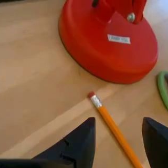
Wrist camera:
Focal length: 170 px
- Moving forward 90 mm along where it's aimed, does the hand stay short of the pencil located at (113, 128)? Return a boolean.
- false
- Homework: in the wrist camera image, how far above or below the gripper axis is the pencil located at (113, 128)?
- 40 mm down
